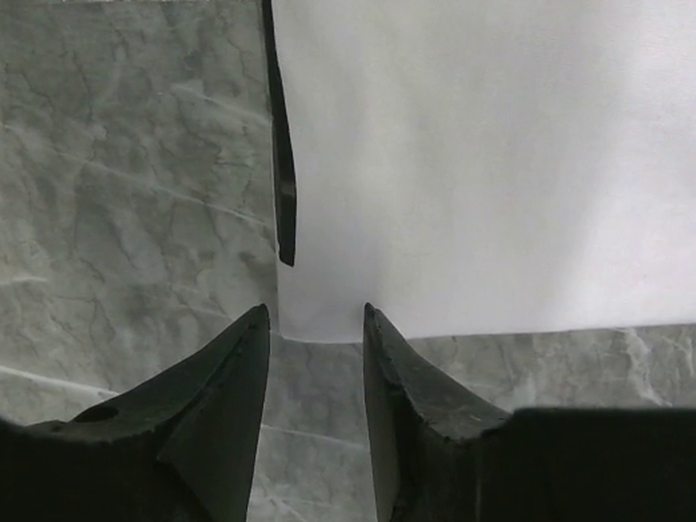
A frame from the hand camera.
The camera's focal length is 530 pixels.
[request] Depth estimate for the spot at pixel x=116, y=470, please. (Unit: cm) Tell me briefly.
[reply] Its depth is about 5.0 centimetres.
[request] Looking at this photo, what's the depth of the spot at pixel x=338, y=268, in cm? Tell me briefly.
[reply] It's roughly 16.4 centimetres from the lens.
[request] Any idea how far the spot at pixel x=116, y=470 is from the spot at pixel x=539, y=136, in cm? Tell me briefly.
[reply] Around 13.4 centimetres.
[request] Give me the depth of the spot at pixel x=539, y=136. (Unit: cm) Tell me briefly.
[reply] Approximately 14.6 centimetres.
